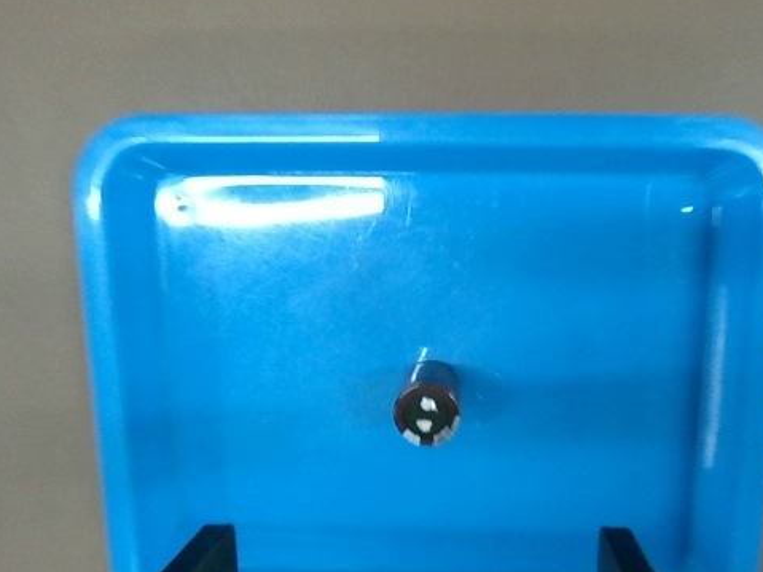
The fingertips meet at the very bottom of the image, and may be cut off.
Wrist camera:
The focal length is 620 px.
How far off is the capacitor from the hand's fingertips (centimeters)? 12.3 cm
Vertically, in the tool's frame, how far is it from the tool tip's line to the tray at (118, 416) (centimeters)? up by 0.6 cm
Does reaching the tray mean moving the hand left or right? left
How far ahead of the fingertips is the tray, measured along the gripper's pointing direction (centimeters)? 14.0 cm
